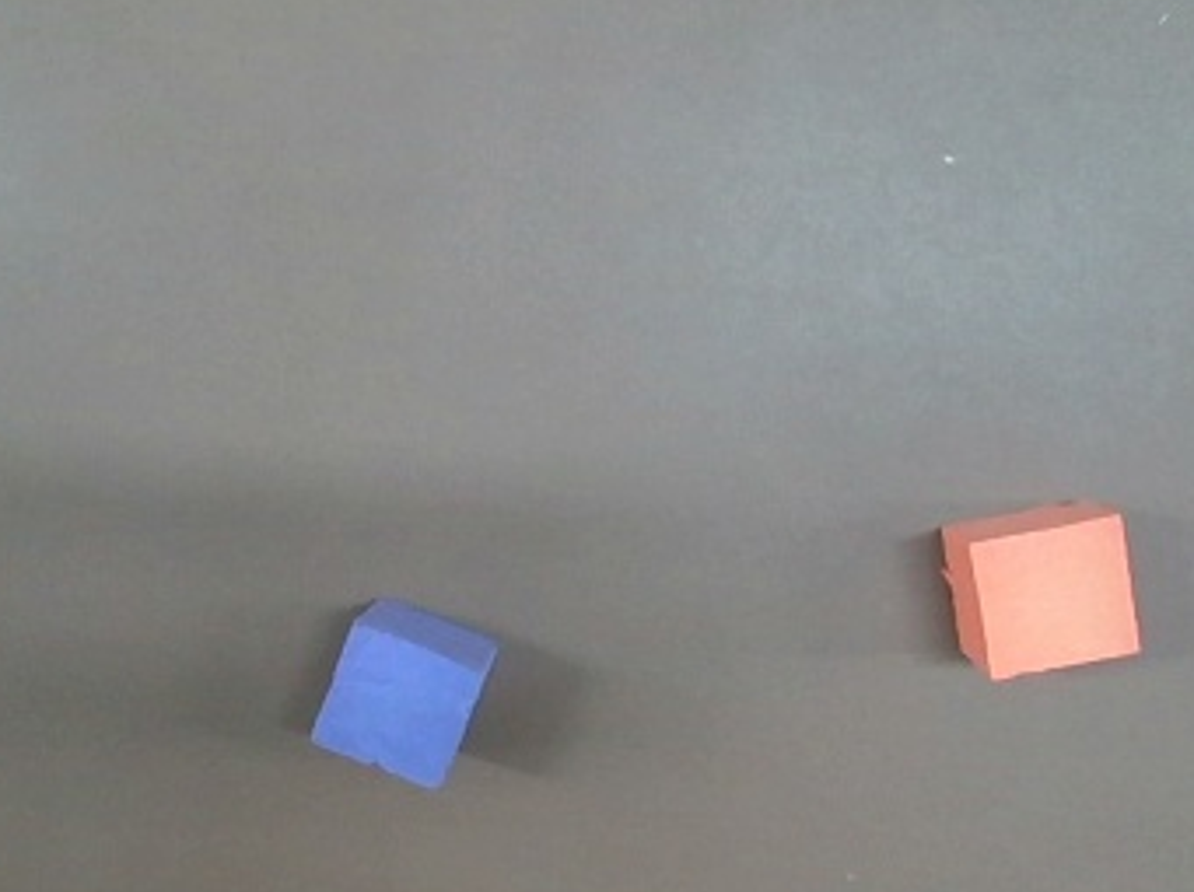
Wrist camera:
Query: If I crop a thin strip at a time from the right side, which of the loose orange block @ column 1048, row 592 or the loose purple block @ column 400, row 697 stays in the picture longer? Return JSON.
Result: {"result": "the loose purple block"}
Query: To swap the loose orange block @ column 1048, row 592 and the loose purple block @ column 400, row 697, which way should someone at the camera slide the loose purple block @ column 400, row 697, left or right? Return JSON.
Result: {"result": "right"}
